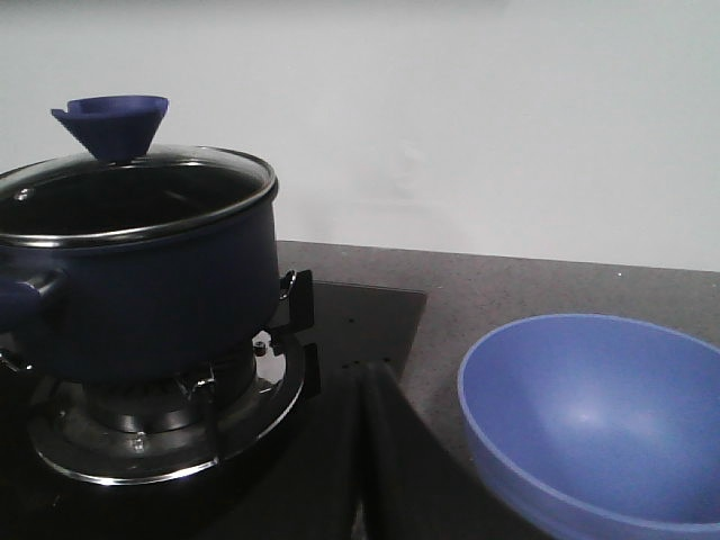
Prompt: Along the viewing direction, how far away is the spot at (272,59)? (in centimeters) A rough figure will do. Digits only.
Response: 54

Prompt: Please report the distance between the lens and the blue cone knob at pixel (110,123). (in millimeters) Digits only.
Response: 287

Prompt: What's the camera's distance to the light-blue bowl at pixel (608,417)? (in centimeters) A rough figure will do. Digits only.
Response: 33

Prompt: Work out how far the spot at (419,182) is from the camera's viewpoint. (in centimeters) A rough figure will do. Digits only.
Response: 57

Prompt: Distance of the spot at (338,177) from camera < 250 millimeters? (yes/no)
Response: no

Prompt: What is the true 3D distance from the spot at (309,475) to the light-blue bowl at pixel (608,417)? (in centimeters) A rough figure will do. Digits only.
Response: 30

